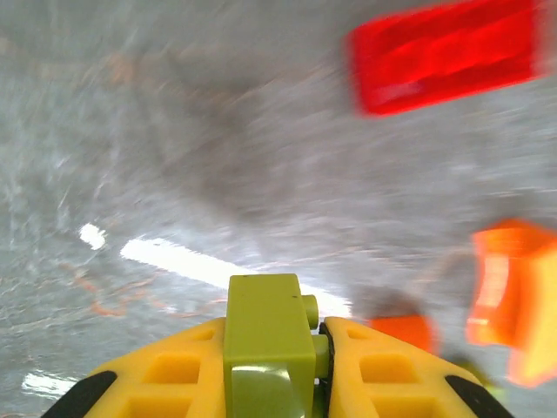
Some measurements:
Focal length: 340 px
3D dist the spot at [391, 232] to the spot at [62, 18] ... 16cm
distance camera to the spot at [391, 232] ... 16cm
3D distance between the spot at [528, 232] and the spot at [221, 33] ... 16cm
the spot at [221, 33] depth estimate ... 13cm
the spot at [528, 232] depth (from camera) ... 15cm
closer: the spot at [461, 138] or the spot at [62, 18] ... the spot at [62, 18]
